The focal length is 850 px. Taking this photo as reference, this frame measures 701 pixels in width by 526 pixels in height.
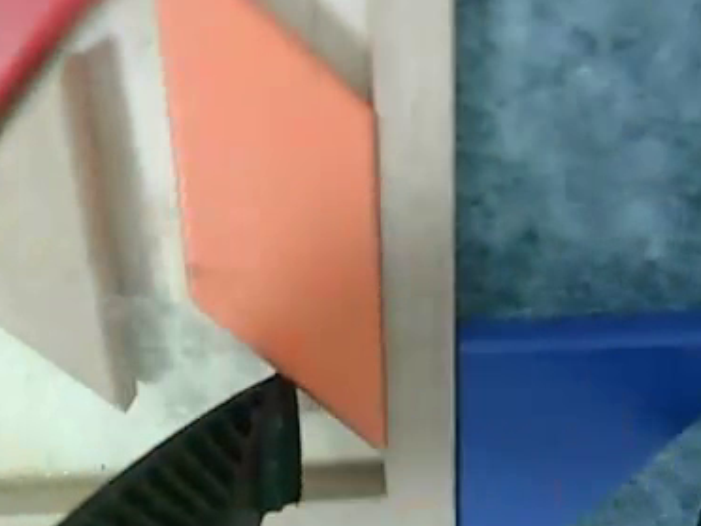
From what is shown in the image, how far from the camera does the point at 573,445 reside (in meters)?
0.130

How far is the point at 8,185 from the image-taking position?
11.9 centimetres

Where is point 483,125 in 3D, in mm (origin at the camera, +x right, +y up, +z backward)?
(18, 19, -118)

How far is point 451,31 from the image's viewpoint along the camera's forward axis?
0.113m

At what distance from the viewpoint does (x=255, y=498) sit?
0.109 m

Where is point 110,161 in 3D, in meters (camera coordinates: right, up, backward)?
(-0.035, 0.015, -0.123)

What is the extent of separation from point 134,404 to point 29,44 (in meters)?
0.056

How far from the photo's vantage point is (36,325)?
125mm

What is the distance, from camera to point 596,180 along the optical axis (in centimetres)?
12.0

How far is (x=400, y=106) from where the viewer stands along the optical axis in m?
0.116

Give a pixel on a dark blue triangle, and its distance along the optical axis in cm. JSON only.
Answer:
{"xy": [579, 421], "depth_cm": 12.9}

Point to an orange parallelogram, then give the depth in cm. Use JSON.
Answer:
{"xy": [264, 210], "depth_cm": 12.0}

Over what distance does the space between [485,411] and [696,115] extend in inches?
2.03

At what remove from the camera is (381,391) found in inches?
5.09

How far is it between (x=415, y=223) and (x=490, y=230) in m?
0.011

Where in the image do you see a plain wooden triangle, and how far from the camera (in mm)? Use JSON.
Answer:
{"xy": [31, 270], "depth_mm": 123}

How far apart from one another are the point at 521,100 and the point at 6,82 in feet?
0.229
